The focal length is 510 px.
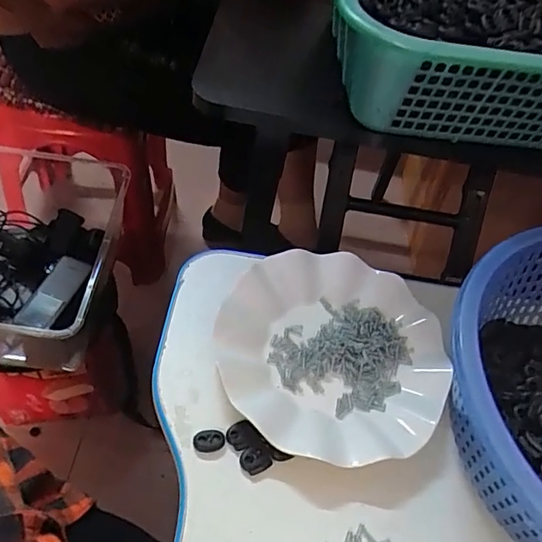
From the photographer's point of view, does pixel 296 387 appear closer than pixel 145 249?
Yes

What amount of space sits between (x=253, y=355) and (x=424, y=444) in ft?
0.467

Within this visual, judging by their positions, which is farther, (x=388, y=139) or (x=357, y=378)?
(x=388, y=139)

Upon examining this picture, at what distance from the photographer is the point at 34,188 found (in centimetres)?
133.4

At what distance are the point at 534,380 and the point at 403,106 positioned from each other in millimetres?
238

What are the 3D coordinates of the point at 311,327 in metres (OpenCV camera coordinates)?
(0.034, 0.048, 0.433)

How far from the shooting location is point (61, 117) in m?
0.895

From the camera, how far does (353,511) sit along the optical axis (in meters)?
0.348

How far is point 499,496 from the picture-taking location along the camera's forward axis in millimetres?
324

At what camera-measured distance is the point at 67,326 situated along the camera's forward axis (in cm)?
59.2

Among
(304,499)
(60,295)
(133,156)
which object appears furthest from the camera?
(133,156)

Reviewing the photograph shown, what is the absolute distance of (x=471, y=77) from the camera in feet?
1.302

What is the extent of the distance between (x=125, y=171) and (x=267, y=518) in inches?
22.41

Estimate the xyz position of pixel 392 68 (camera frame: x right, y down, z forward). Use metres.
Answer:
(0.095, -0.158, 0.401)

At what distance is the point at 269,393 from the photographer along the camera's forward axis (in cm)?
38.9

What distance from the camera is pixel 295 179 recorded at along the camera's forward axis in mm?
1007

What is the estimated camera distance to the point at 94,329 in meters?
0.847

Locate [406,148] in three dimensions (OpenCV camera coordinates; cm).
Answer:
(12.7, -11.5, 48.1)

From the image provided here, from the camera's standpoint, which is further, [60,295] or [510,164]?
[60,295]

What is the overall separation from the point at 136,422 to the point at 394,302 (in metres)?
0.721

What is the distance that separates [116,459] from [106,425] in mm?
67

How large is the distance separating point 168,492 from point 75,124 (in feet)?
2.292

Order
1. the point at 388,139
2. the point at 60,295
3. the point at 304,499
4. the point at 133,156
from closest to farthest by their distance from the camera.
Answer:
the point at 304,499
the point at 388,139
the point at 60,295
the point at 133,156
